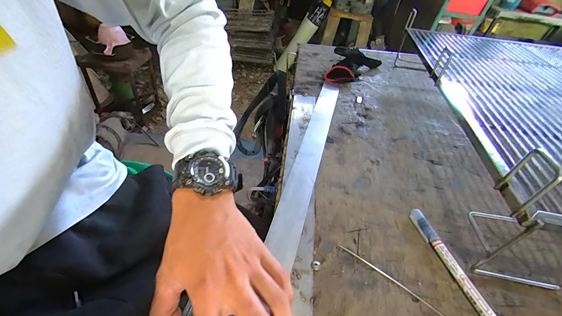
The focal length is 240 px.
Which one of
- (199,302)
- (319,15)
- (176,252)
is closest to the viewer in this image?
(199,302)

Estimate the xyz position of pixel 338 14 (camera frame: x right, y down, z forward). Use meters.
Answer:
(0.474, -1.184, 2.007)

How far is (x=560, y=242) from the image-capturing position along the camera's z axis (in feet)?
1.046

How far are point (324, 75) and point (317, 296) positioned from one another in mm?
521

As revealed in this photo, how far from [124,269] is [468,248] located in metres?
0.440

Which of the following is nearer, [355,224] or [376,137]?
[355,224]

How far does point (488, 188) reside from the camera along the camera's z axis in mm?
382

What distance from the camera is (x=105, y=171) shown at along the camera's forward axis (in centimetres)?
34.3

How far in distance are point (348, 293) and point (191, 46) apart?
31.7cm

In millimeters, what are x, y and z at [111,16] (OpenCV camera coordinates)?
(-186, -155, 268)

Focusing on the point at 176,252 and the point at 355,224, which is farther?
the point at 355,224

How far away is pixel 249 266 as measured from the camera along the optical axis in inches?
8.40

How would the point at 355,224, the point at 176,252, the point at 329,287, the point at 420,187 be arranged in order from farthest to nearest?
1. the point at 420,187
2. the point at 355,224
3. the point at 329,287
4. the point at 176,252

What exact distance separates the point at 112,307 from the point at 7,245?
0.132 m

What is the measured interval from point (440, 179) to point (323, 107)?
0.254 m

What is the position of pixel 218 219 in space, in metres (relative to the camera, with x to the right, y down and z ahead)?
(-0.058, 0.057, 0.224)

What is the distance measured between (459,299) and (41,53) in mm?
450

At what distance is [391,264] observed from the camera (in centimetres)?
28.3

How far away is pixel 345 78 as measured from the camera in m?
0.602

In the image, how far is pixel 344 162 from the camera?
401 millimetres

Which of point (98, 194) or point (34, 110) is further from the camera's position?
point (98, 194)

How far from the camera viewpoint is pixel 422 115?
530 millimetres

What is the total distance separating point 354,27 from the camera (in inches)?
86.00
